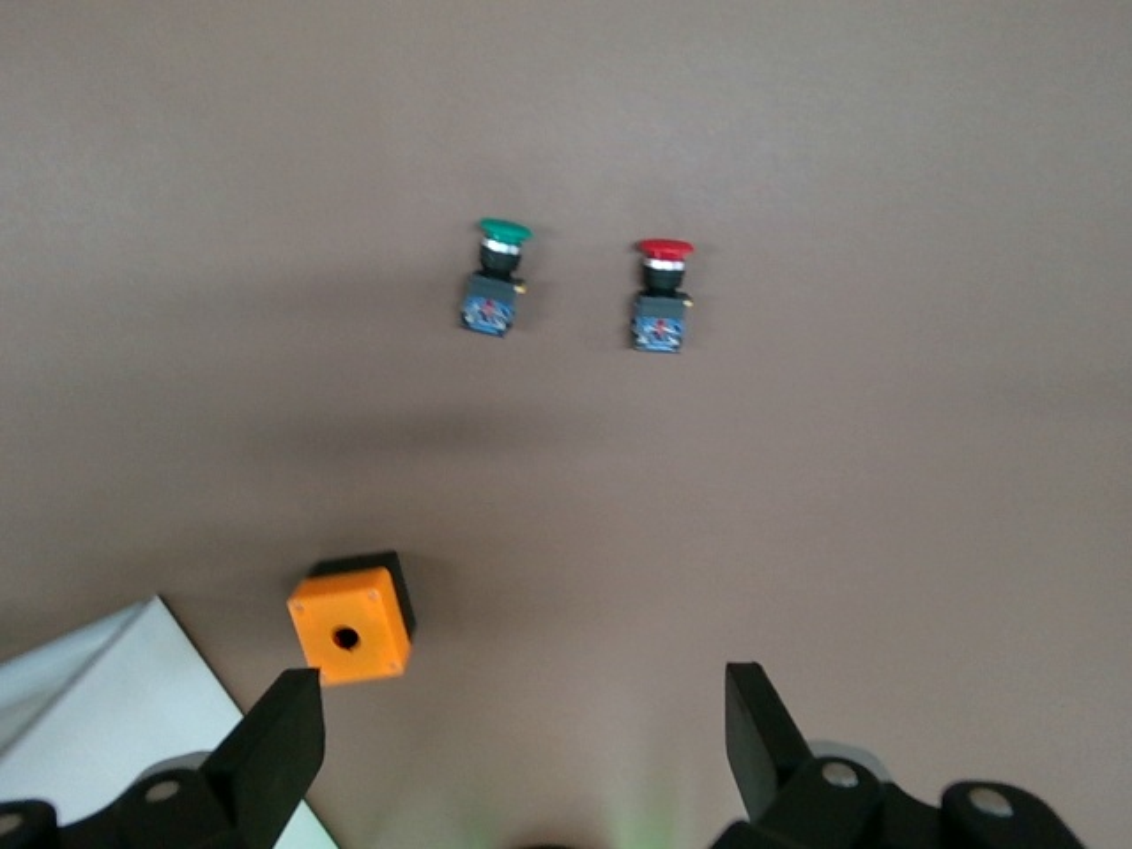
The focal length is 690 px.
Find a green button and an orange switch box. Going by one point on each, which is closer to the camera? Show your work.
Green button: pixel (504, 230), depth ≈ 47.2 cm
Orange switch box: pixel (351, 611), depth ≈ 52.2 cm
Comparison: 47.2 < 52.2
Closer: green button
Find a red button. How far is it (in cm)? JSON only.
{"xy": [658, 248], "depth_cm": 47.8}
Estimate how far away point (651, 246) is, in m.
0.480
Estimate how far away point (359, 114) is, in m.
0.470
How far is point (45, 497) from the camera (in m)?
0.557
